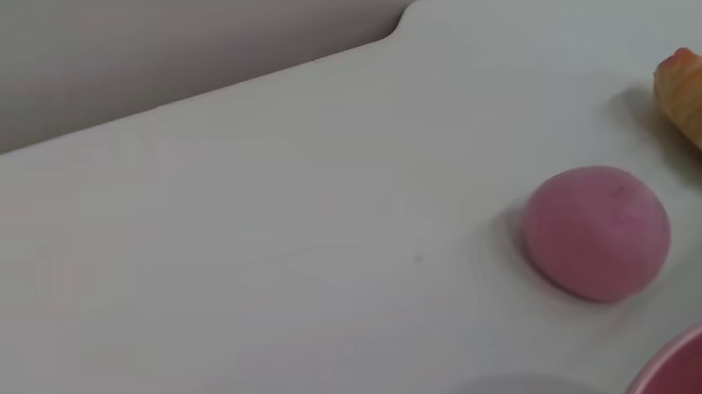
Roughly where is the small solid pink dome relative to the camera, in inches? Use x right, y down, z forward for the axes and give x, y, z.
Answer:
(3.6, 0.4, 12.8)
